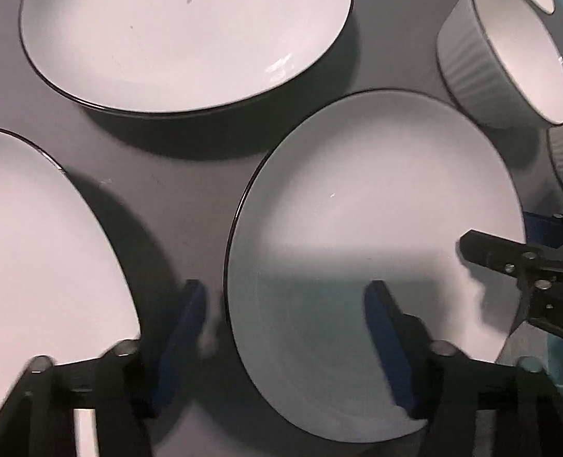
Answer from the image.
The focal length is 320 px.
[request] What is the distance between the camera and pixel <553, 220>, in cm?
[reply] 15.4cm
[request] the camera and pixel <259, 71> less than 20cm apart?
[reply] Yes
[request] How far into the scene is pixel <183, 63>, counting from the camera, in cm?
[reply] 13.2cm
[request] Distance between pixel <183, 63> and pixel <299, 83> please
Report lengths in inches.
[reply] 2.4in
